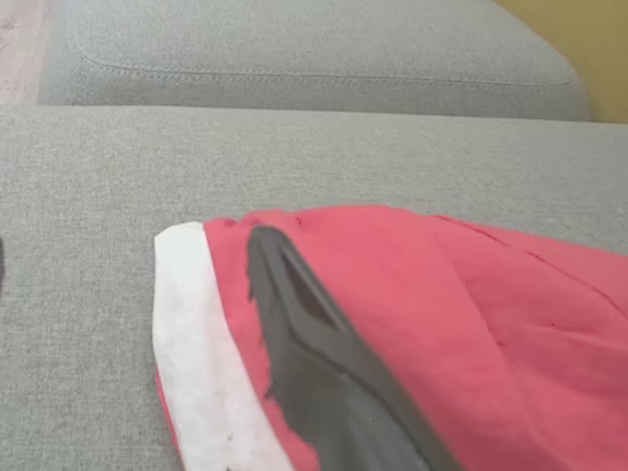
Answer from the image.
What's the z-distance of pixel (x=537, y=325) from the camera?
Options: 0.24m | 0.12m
0.24m
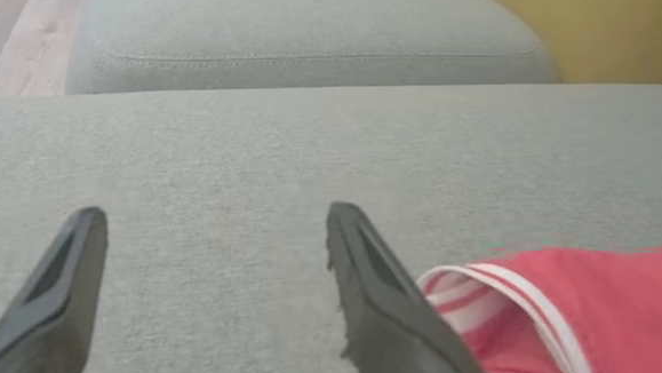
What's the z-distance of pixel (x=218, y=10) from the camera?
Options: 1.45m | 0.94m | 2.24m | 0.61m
0.61m
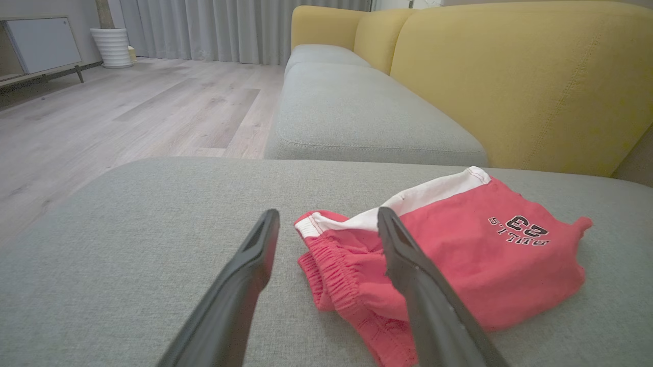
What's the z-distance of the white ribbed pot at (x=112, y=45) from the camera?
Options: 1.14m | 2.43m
2.43m
